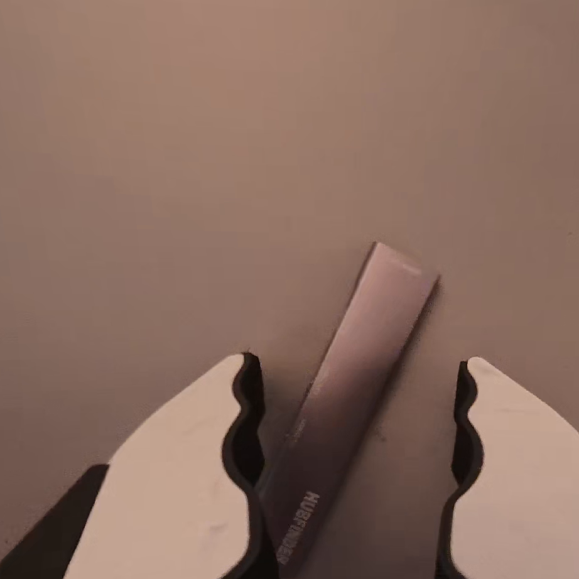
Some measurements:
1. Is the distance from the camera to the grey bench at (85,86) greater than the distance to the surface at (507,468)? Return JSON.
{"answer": true}
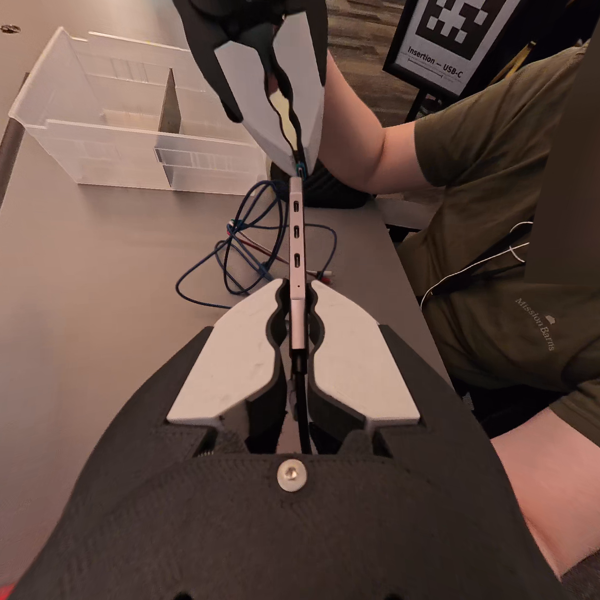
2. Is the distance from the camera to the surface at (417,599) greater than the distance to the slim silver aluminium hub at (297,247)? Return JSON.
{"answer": false}
